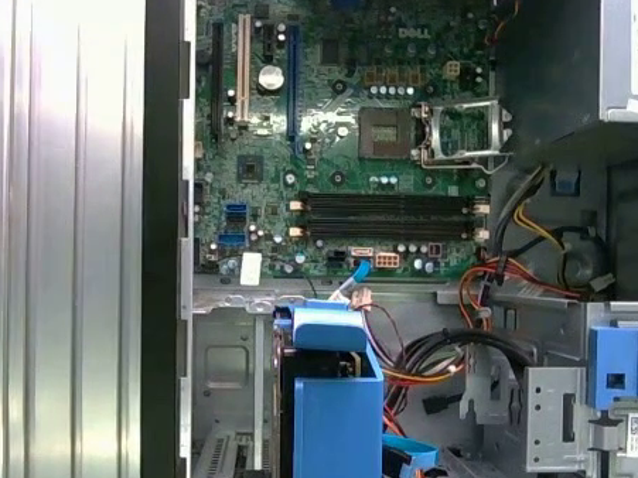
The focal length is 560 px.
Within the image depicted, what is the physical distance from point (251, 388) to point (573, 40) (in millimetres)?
342

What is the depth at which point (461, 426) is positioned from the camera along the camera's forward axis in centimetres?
47.7

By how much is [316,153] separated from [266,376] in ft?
0.620

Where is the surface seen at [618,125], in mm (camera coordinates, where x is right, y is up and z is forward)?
(176, 66, 346)

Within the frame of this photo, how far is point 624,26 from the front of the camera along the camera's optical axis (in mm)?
342

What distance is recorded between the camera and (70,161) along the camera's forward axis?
0.461 meters

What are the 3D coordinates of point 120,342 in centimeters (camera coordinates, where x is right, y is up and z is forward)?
(-16.7, -8.8, 45.6)

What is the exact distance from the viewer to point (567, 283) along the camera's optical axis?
1.589ft

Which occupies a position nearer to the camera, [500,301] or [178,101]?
[178,101]

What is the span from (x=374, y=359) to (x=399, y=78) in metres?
0.381

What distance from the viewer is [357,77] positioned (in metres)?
0.471

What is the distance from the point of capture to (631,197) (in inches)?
18.20

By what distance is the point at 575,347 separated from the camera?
1.103 feet

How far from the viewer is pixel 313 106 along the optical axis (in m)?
0.466

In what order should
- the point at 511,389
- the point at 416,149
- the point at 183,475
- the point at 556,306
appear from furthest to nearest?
the point at 416,149 → the point at 511,389 → the point at 556,306 → the point at 183,475

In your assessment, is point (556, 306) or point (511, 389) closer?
point (556, 306)

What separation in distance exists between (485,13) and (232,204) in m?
0.261

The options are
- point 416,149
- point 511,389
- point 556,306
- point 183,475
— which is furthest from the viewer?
point 416,149

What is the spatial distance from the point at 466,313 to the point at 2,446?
1.318 ft

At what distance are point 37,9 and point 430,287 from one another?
406 mm

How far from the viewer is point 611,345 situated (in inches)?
12.51

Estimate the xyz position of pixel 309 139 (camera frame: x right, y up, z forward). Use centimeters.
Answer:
(-0.9, 8.1, 46.4)

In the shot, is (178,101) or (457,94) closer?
(178,101)
